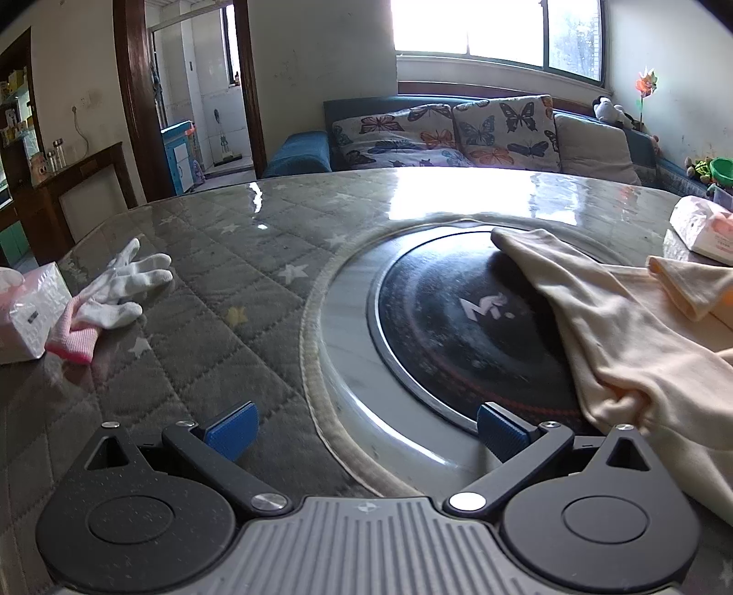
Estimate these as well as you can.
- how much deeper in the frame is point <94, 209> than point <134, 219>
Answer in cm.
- ~110.9 centimetres
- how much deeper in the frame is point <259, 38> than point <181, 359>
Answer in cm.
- ~108.3 centimetres
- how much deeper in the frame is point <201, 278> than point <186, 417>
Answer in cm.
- ~10.6 centimetres
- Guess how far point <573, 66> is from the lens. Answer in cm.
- ~192.1 centimetres
